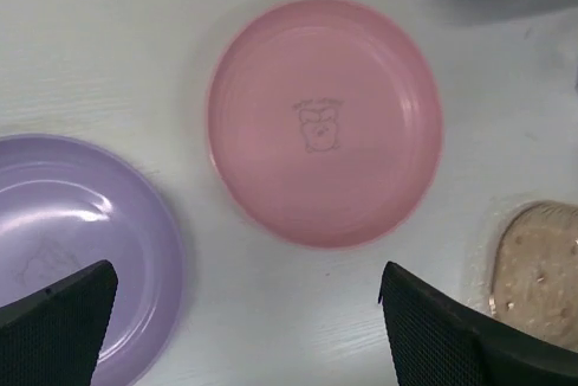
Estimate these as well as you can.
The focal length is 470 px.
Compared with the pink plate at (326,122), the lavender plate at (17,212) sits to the left in the photo.
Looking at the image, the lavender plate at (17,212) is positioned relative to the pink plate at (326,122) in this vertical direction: down.
